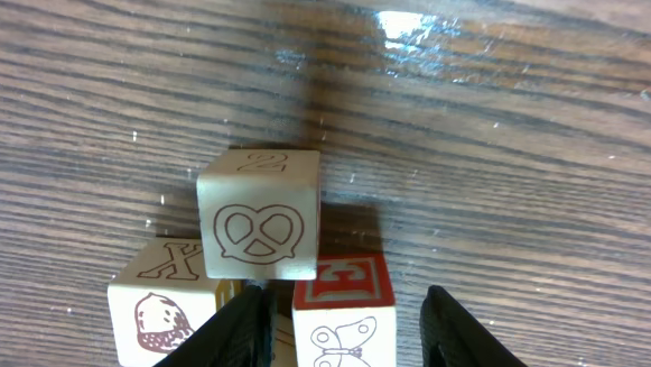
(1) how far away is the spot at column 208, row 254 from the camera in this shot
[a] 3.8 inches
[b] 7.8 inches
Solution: [a]
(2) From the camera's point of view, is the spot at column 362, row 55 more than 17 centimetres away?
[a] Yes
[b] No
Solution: [b]
